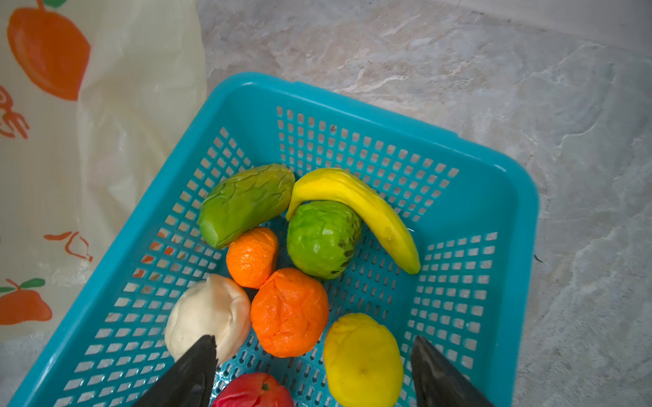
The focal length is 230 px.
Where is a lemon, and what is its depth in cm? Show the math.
Location: (363, 360)
Edges: (324, 360), (401, 360)
Span in the image = 401 - 324 = 77 px
Real span ≈ 5.8 cm
Distance from the camera = focal length · real span / span in the image = 230 · 5.8 / 77 = 17.3 cm
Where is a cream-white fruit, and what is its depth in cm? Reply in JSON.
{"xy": [208, 314], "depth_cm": 18.0}
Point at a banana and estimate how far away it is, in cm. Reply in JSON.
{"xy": [360, 208], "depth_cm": 21.2}
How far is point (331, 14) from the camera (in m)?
0.364
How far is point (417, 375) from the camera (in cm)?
8.7
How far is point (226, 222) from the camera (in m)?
0.182
